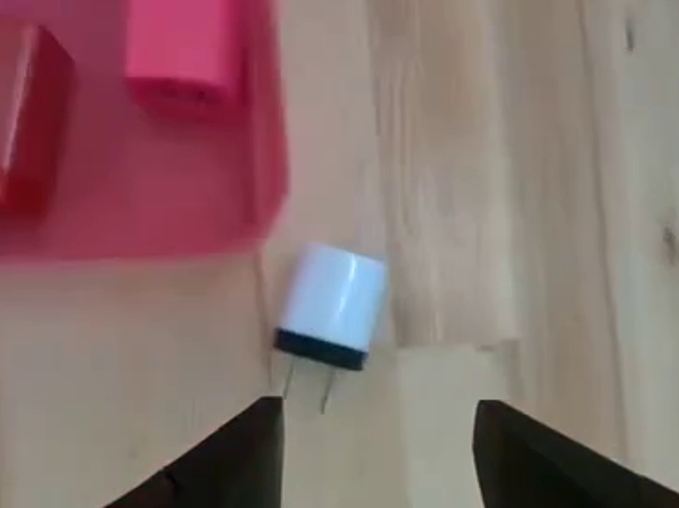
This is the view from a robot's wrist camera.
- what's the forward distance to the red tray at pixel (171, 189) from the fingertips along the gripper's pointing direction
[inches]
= 4.5
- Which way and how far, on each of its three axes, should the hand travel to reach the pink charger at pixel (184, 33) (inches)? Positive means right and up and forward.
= [-2.1, 2.9, 3.8]
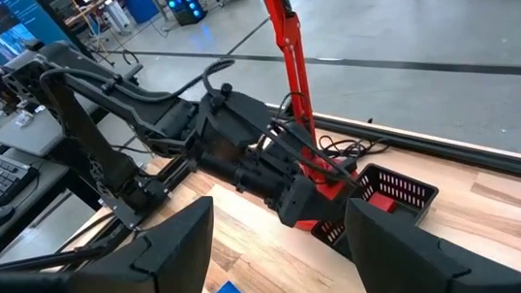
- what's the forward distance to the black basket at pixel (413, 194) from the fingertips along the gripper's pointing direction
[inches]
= 12.8
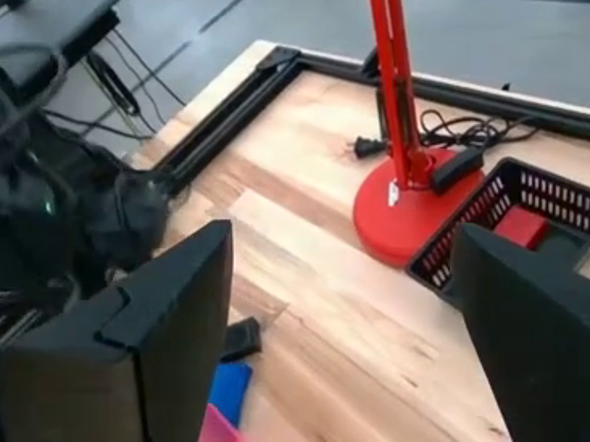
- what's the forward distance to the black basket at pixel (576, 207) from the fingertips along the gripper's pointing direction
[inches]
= 12.9
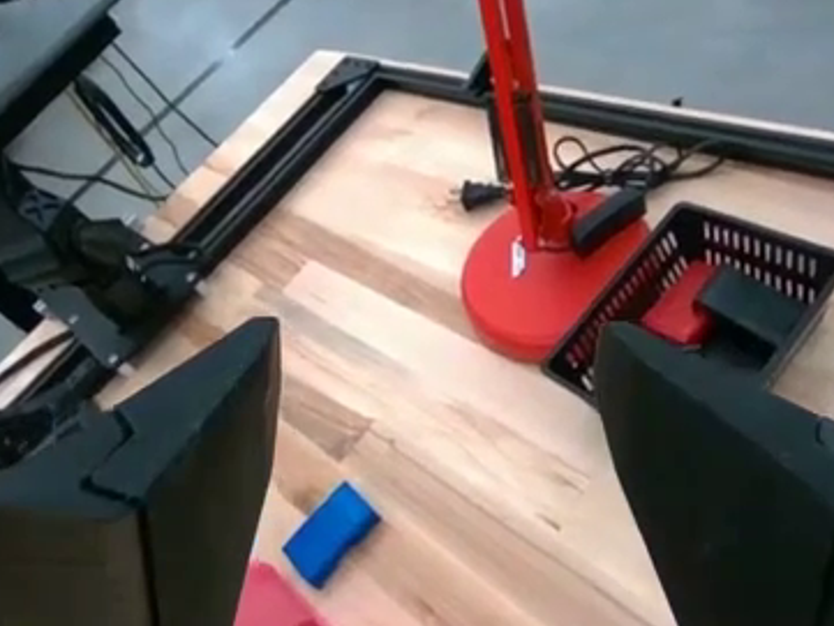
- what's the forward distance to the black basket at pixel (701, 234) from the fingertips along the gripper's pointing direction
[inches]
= 14.8
